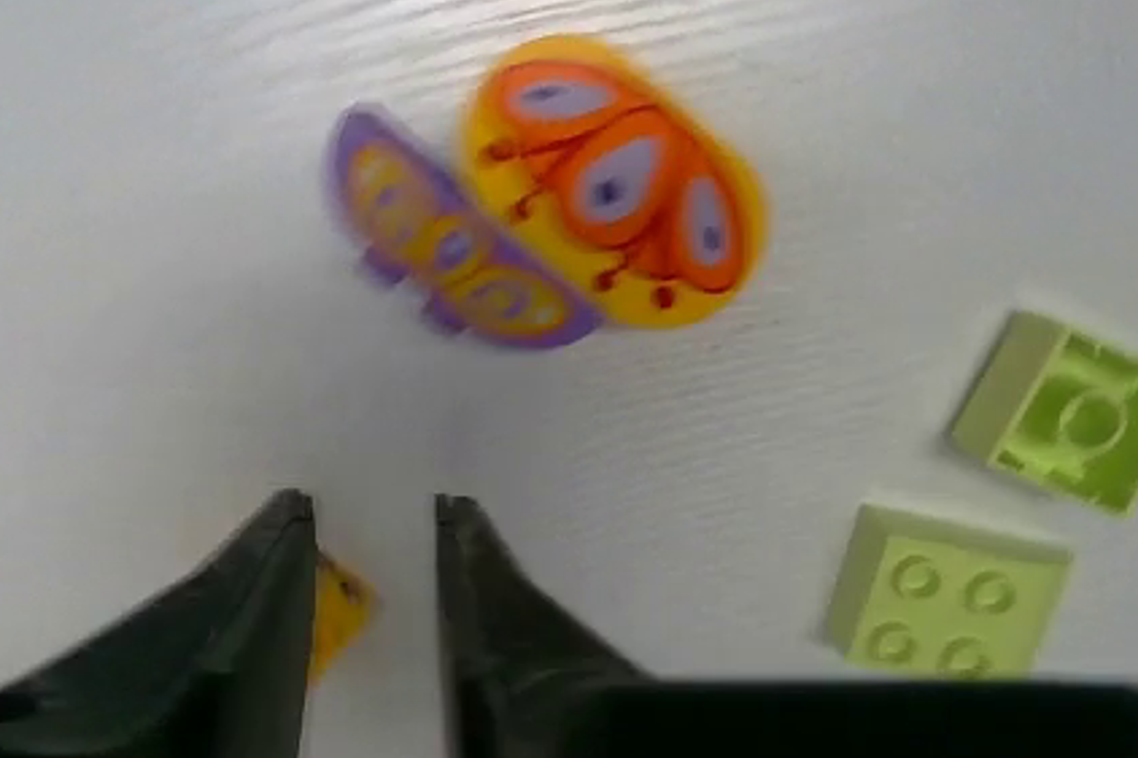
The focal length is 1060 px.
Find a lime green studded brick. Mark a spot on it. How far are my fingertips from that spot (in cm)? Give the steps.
Where the fingertips would meet: pixel (376, 518), depth ≈ 14.9 cm
Lime green studded brick: pixel (1066, 414), depth ≈ 21.6 cm
Ahead = object depth − fingertip depth = 21.6 − 14.9 = 6.7 cm
Right of the fingertips ≈ 13.9 cm
Down from the fingertips ≈ -1.4 cm
Distance = √(ahead² + right² + down²) = √(6.7² + 13.9² + (-1.4)²) = 15.5 cm
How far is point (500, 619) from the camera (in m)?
0.123
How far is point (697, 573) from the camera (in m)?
0.252
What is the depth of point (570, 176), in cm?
20.5
